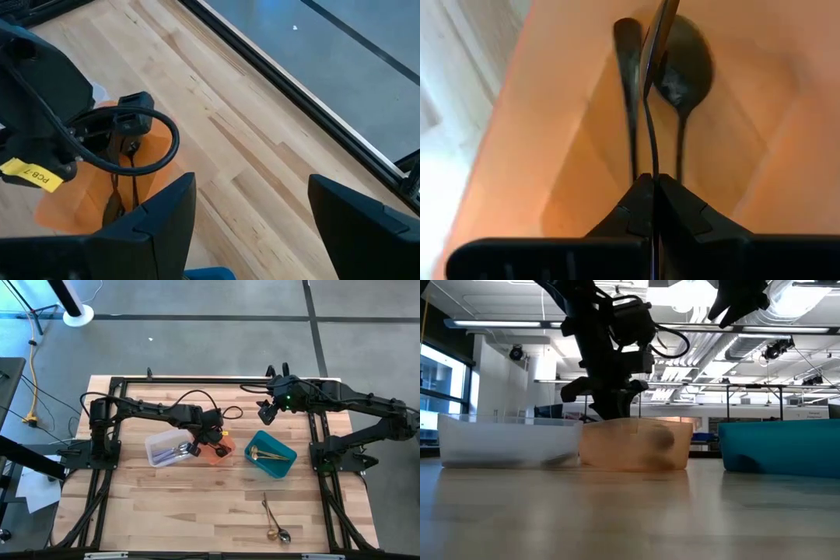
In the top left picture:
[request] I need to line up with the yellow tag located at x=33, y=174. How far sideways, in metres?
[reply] left by 0.176 metres
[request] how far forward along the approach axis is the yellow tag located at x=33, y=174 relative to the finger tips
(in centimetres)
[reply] 8.5 centimetres
